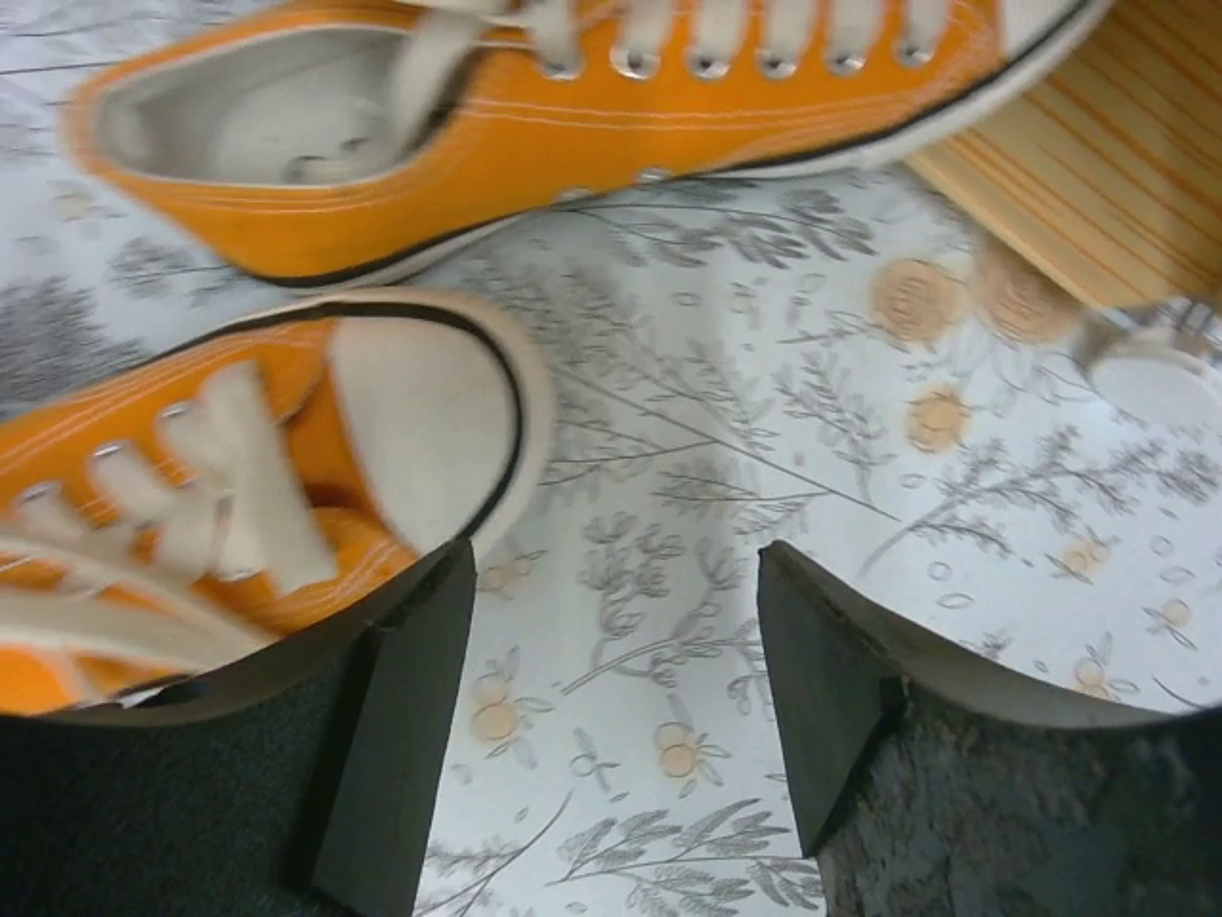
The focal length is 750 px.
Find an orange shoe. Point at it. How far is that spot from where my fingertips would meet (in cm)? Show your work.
Where the fingertips would meet: at (614, 561), depth ≈ 14.9 cm
Orange shoe: at (337, 142), depth ≈ 17.6 cm
Ahead = object depth - fingertip depth = 17.6 - 14.9 = 2.7 cm
Right of the fingertips ≈ -6.6 cm
Down from the fingertips ≈ -9.6 cm
Straight-line distance = sqrt(ahead^2 + right^2 + down^2) = sqrt(2.7^2 + (-6.6)^2 + (-9.6)^2) = 12.0 cm
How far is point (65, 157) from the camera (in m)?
0.21
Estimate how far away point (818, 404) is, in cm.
23.5
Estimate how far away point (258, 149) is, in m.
0.17
